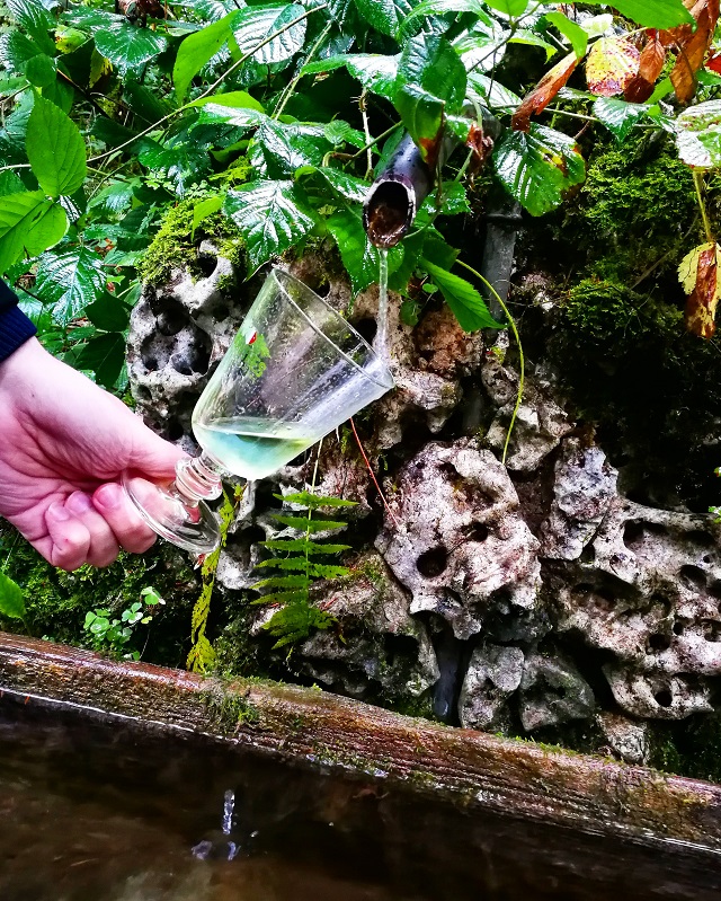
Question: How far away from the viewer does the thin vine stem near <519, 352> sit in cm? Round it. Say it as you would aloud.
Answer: Sixty-five centimetres.

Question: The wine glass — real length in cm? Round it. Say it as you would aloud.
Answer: Fourteen centimetres.

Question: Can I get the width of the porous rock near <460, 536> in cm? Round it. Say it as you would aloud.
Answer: Fourteen centimetres.

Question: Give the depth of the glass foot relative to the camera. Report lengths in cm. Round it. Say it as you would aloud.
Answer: Forty-five centimetres.

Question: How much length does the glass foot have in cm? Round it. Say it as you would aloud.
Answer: Six centimetres.

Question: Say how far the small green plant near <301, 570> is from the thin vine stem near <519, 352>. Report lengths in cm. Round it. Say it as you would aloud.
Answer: Twenty-four centimetres.

